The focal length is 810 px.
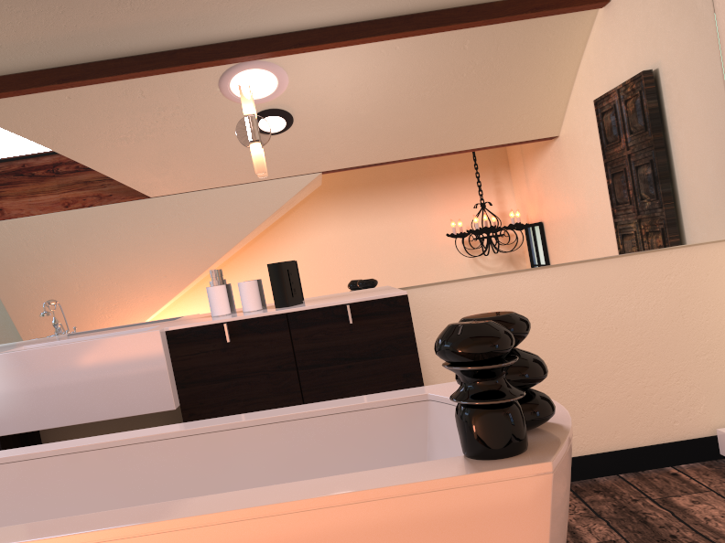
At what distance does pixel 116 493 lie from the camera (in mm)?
1816

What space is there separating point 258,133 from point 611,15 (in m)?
1.41

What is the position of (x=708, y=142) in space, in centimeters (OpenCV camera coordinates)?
(131, -49, 315)

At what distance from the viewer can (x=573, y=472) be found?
3155 millimetres

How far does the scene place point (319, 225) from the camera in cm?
307

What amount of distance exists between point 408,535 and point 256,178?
2095 millimetres

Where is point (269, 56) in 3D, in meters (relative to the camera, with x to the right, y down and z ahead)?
(-0.35, -0.81, 3.08)

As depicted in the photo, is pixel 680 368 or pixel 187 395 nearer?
pixel 187 395

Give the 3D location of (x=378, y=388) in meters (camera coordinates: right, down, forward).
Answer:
(0.05, 0.39, 2.73)

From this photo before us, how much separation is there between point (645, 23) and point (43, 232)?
7.89 ft

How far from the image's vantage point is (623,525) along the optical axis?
2.64 m

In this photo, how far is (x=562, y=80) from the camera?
10.3ft

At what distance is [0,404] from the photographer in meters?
2.58

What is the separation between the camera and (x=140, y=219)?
3.03 meters

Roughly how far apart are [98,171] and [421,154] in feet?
3.99

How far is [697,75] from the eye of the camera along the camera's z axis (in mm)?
3158

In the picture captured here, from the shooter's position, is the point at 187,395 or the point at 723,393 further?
the point at 723,393

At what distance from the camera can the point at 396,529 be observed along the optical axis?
115 cm

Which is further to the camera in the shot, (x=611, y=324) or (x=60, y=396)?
(x=611, y=324)

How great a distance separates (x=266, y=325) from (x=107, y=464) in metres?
0.96

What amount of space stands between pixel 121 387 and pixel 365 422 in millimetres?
1107
